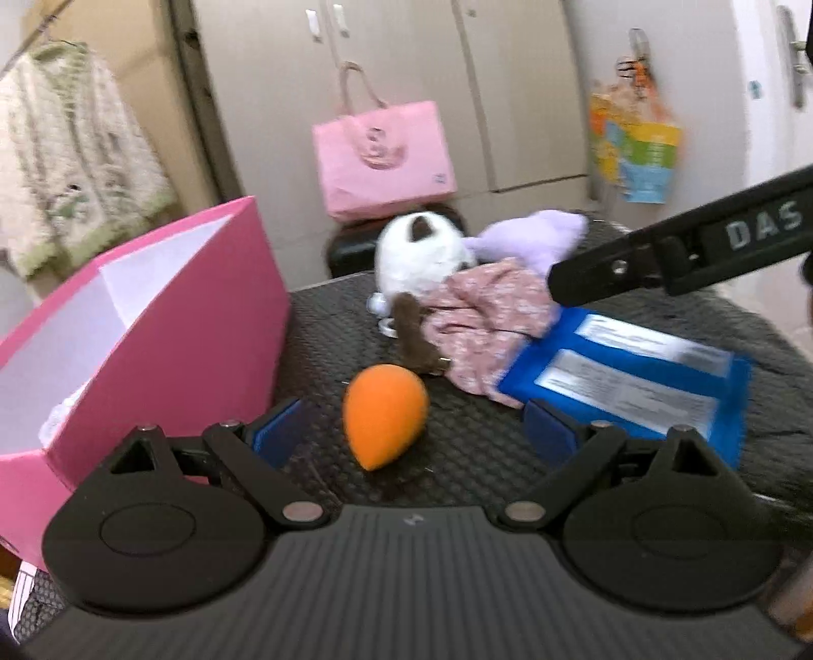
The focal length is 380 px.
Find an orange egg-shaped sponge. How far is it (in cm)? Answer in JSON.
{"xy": [385, 399], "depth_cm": 17.2}
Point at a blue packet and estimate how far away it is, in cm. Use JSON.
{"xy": [648, 381], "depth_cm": 15.9}
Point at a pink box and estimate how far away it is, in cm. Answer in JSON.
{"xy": [173, 324], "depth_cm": 13.9}
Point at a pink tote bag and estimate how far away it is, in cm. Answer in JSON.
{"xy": [385, 161], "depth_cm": 87.0}
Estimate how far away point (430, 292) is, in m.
0.254
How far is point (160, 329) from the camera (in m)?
0.129
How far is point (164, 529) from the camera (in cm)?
4.7
